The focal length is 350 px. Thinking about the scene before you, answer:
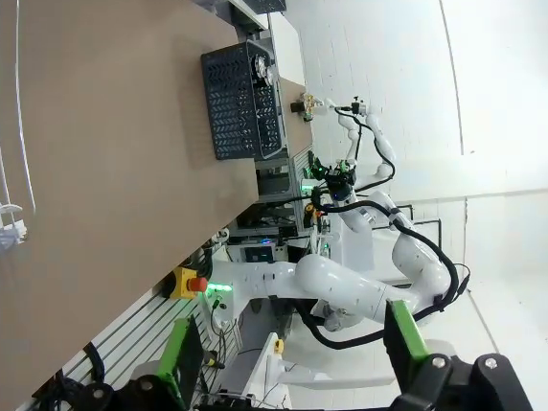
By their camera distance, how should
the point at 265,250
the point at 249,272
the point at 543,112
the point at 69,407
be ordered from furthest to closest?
the point at 543,112, the point at 265,250, the point at 249,272, the point at 69,407

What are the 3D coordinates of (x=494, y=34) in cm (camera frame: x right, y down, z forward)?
(274.7, -213.3, 335.0)

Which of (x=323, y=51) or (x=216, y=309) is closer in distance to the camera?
(x=216, y=309)

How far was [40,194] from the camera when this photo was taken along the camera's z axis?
0.357 m

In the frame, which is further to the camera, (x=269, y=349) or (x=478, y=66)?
(x=478, y=66)

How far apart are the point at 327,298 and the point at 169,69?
69.5 cm

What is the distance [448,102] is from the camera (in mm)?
3750

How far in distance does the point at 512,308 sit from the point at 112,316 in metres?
4.226

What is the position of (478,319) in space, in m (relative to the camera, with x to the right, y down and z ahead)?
(2.321, 1.295, 3.335)

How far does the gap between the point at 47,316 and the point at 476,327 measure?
401.9cm

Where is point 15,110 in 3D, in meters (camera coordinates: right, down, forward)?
(-0.302, -0.111, 0.317)

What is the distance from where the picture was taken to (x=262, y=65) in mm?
878

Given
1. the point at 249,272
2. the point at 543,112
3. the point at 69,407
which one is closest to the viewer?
the point at 69,407

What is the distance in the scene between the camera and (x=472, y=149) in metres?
3.775

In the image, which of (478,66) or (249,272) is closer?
(249,272)

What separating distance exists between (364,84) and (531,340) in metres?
3.486

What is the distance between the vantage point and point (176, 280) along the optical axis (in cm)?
83.4

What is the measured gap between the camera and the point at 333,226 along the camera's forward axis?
305.2 cm

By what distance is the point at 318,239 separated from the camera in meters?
2.798

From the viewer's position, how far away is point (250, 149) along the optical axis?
83.9cm

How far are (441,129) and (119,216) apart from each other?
415.4 centimetres

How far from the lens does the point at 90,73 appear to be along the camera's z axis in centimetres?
44.3

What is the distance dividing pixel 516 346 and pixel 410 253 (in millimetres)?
2847
